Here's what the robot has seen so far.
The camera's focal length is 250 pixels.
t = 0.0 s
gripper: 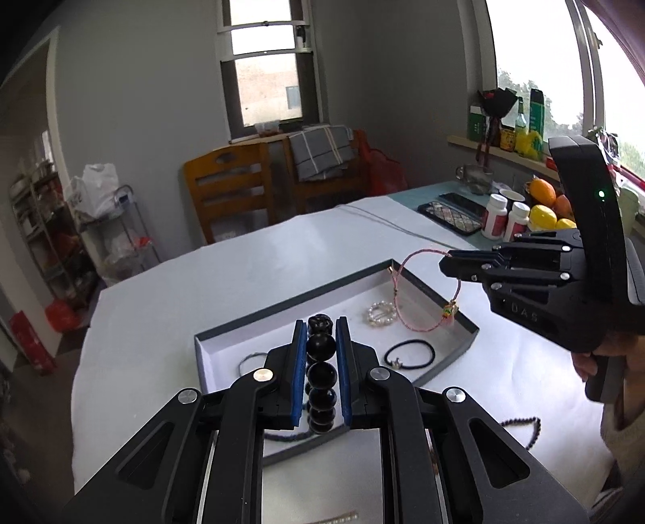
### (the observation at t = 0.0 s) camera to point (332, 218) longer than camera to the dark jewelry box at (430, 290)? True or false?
True.

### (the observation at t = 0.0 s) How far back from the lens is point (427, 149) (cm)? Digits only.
102.9

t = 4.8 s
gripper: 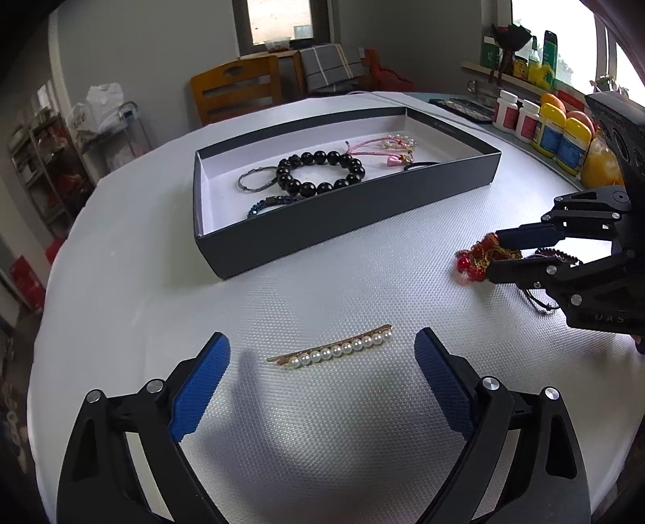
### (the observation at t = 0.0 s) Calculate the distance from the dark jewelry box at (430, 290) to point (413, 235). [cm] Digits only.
21.0

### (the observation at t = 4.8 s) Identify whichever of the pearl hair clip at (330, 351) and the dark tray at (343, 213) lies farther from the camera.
dark tray

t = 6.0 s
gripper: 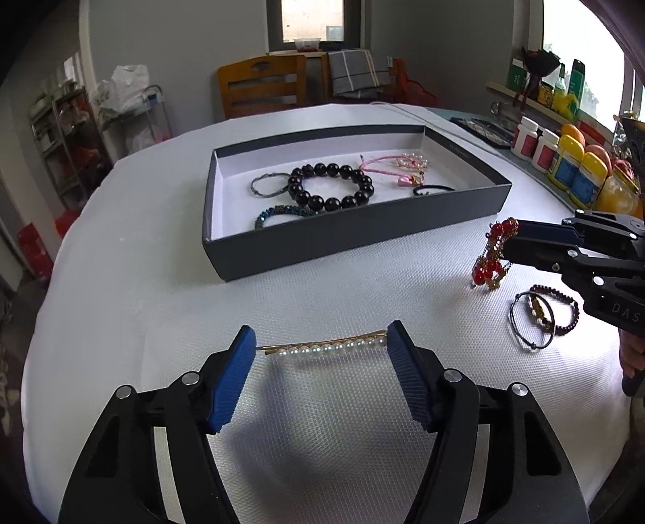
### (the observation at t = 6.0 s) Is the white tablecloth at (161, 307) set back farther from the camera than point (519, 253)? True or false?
True.

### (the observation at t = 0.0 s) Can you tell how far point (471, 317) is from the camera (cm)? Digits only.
29.8

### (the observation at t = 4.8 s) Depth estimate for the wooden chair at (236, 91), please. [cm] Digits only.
88.4

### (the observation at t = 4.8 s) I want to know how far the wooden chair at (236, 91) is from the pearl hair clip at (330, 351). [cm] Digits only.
120.9

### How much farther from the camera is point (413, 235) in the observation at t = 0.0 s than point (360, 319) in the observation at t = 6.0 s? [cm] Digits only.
32.8

